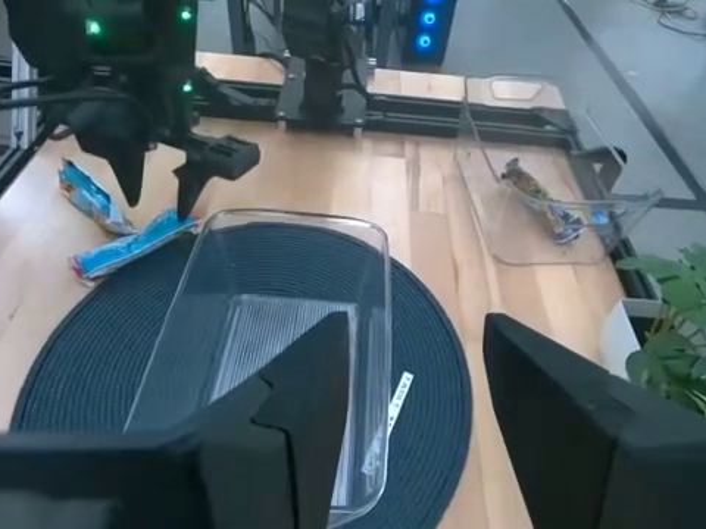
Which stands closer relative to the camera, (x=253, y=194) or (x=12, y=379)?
(x=12, y=379)

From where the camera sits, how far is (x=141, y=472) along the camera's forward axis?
35 millimetres

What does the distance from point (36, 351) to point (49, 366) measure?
2.5 centimetres

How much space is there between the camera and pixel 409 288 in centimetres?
50.4

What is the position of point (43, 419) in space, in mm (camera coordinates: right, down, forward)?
(-247, 124, 390)

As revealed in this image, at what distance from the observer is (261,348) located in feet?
1.46

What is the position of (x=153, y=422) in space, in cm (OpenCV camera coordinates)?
(-13.6, 10.8, 33.1)

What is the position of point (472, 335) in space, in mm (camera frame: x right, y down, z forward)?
(121, 71, 471)

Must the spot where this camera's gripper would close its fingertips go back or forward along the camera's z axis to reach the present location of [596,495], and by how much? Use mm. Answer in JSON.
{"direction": "back", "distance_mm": 47}

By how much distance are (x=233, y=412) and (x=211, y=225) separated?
382 mm

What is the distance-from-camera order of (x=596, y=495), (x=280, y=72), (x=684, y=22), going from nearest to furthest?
1. (x=596, y=495)
2. (x=280, y=72)
3. (x=684, y=22)

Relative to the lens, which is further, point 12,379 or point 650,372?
point 12,379

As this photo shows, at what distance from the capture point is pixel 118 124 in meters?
0.36

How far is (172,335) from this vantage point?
0.36m

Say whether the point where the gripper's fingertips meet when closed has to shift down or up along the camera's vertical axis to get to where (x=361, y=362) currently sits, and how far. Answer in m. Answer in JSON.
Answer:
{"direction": "down", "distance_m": 0.072}

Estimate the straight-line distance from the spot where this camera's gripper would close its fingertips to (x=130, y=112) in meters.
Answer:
0.34

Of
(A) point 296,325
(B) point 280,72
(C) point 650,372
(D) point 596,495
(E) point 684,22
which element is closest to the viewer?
(D) point 596,495

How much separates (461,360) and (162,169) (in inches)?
16.99

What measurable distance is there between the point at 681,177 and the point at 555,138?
192.9cm

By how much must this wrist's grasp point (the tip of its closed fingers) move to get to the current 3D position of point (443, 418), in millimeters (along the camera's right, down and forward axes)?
(63, 116, 303)

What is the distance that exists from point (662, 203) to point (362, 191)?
1956 millimetres

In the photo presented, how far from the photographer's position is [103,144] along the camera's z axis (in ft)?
1.22

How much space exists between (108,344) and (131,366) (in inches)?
1.35

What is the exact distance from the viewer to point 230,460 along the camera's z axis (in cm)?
4.0

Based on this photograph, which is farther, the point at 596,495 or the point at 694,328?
the point at 694,328

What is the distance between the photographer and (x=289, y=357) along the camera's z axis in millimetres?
81

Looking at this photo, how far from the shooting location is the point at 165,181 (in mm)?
593
